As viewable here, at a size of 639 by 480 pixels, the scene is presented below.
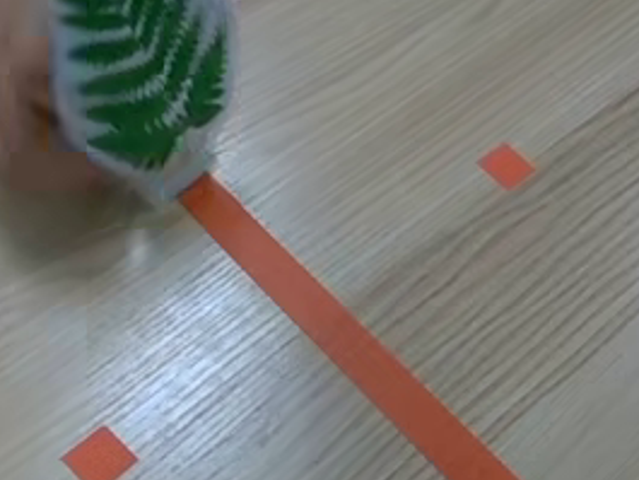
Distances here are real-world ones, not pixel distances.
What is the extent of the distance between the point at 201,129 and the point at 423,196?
104 mm

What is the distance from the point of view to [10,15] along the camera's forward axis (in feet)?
1.247

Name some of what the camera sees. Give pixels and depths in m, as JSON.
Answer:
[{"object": "fern card", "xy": [129, 42], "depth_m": 0.333}]

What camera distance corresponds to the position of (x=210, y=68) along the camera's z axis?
1.189ft

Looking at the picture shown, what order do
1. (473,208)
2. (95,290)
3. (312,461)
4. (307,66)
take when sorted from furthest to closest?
(307,66) → (473,208) → (95,290) → (312,461)

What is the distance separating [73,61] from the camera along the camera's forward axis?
325 mm

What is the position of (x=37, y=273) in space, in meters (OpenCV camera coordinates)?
(-0.117, 0.014, 0.386)

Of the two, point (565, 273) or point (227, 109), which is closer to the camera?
point (565, 273)

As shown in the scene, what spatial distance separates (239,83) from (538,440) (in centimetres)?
21.2

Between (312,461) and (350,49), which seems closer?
(312,461)

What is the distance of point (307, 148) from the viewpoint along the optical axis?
16.98 inches

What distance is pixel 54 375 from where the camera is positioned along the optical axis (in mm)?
361

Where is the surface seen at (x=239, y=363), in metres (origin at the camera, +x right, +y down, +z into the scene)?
(-0.031, 0.047, 0.368)

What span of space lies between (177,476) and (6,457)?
0.208ft

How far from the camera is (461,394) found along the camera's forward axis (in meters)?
0.367

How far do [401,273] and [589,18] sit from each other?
189 mm

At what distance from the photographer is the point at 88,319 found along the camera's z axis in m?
0.375

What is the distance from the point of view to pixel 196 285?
1.268 ft
